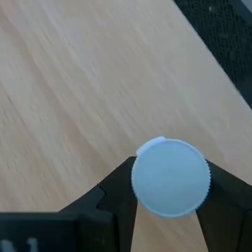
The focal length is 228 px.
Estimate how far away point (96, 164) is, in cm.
13.9
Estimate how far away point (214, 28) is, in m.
0.567
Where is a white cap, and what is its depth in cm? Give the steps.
Location: (169, 177)
Edge pixels: (132, 168), (209, 188)
Apparent size = √((209 − 132)² + (188 − 168)²) = 80 px
True size ≈ 2.7 cm
Distance from the camera = focal length × true size ÷ apparent size = 228 × 2.7 ÷ 80 = 7.7 cm
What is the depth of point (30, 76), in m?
0.146
